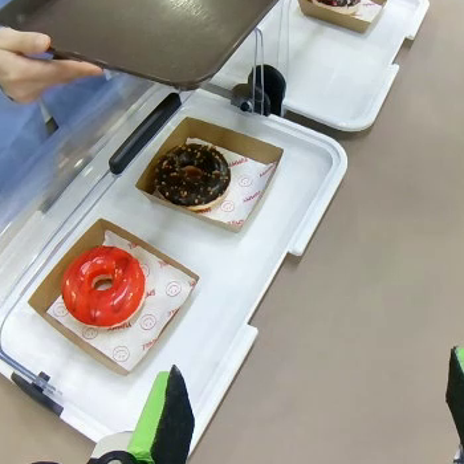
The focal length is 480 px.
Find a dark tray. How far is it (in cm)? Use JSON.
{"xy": [141, 8], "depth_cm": 48.0}
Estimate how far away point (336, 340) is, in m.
0.51
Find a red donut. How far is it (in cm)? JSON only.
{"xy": [106, 264], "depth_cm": 49.1}
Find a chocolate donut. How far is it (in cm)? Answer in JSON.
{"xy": [191, 175], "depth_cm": 57.1}
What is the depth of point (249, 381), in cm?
47.6
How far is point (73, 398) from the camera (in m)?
0.43
